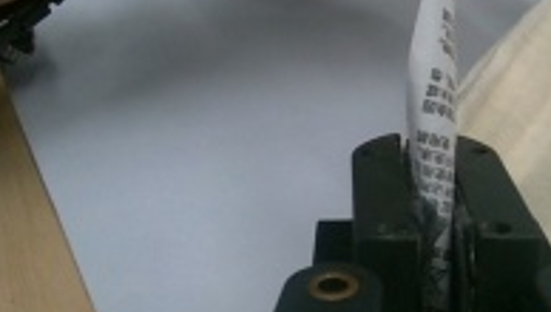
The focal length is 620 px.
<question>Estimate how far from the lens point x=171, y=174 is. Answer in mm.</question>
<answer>211mm or so.</answer>
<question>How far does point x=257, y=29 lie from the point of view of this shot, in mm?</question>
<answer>Approximately 242mm.</answer>
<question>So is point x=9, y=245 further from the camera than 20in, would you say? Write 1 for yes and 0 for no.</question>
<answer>0</answer>
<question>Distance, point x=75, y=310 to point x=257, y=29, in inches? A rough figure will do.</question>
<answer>Estimated: 5in.</answer>
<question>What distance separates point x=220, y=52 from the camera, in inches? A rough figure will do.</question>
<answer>Somewhere near 9in.</answer>
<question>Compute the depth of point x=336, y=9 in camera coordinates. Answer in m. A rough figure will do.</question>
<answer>0.24m.</answer>
